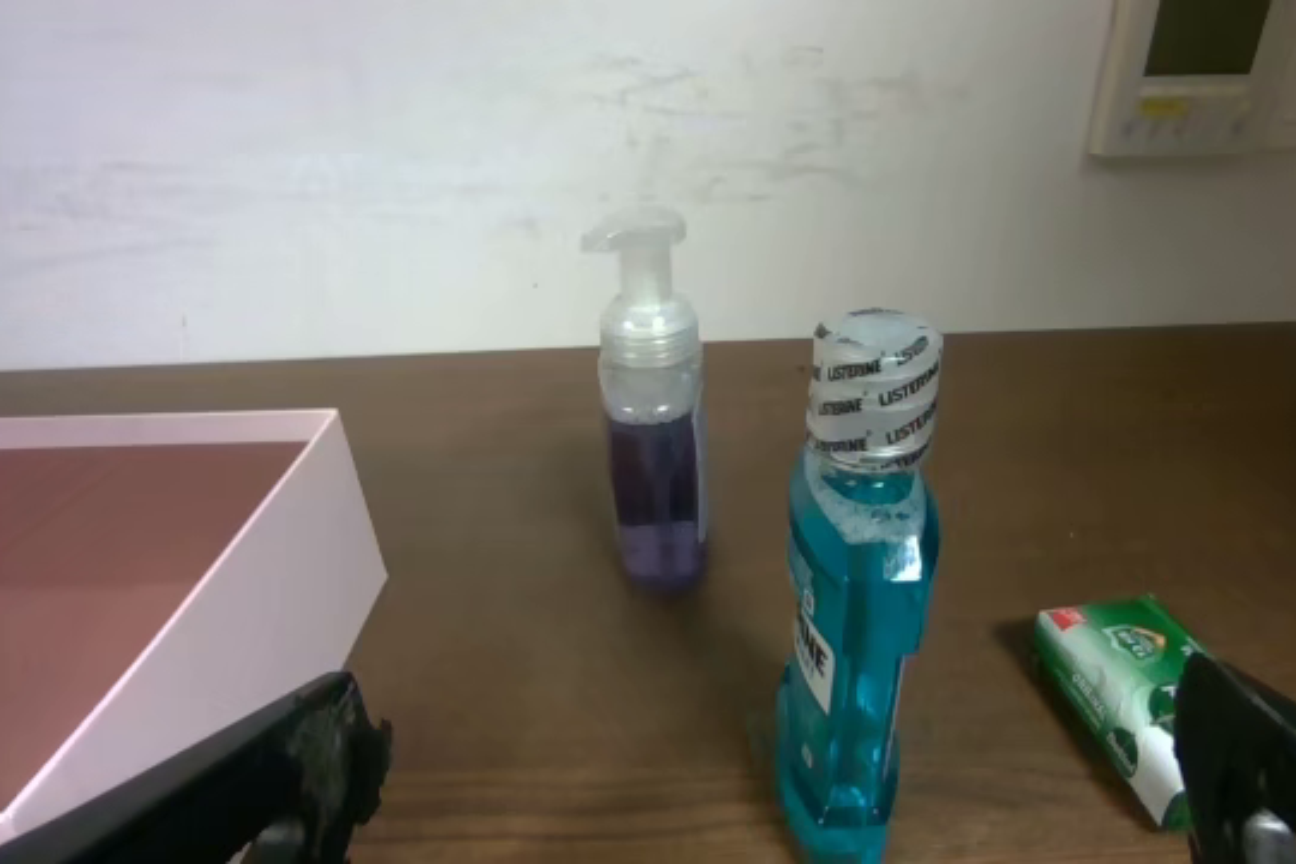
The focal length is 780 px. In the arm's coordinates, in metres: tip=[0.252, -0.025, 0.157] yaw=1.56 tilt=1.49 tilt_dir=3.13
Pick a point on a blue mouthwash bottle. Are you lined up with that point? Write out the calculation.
Blue mouthwash bottle: at (860, 502)
Going straight down, the gripper lands: below the image
Gap right in the image ≈ 0.029 m
Gap up in the image ≈ 0.091 m
Image right, in the arm's axes = (cos(yaw), sin(yaw)) = (cos(1.56), sin(1.56)) = (0.011, 1.000)
Image up, in the arm's axes = (-sin(yaw), cos(yaw)) = (-1.000, 0.011)
Move = gap right * image right + gap up * image up = 0.029 * (0.011, 1.000) + 0.091 * (-1.000, 0.011) = (-0.091, 0.030) m
Goal = tip + move = (0.252, -0.025) + (-0.091, 0.030) = (0.161, 0.005) m
Length of the move = sqrt((-0.091)^2 + 0.030^2) = 0.096 m
Lined up (within 0.02 m)? 0.096 >= 0.02, so no
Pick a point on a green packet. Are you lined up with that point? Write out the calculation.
Green packet: at (1112, 646)
Going straight down, the gripper lands: below the image
Gap right in the image ≈ 0.140 m
Gap up in the image ≈ 0.152 m
Image right, in the arm's axes = (cos(yaw), sin(yaw)) = (cos(1.56), sin(1.56)) = (0.011, 1.000)
Image up, in the arm's axes = (-sin(yaw), cos(yaw)) = (-1.000, 0.011)
Move = gap right * image right + gap up * image up = 0.140 * (0.011, 1.000) + 0.152 * (-1.000, 0.011) = (-0.150, 0.142) m
Goal = tip + move = (0.252, -0.025) + (-0.150, 0.142) = (0.102, 0.117) m
Length of the move = sqrt((-0.150)^2 + 0.142^2) = 0.207 m
Lined up (within 0.02 m)? 0.207 >= 0.02, so no
